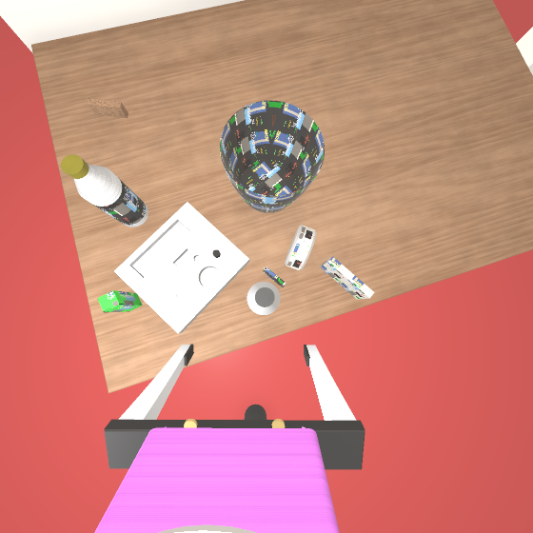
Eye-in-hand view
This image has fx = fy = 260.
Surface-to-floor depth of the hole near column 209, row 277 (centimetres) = 1.6
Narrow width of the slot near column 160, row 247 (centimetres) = 3.7
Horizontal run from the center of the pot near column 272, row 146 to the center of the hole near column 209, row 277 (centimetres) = 23.6
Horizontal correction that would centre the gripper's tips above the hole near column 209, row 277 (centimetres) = 12.0
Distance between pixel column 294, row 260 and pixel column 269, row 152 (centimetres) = 25.3
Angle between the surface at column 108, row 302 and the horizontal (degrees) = 1
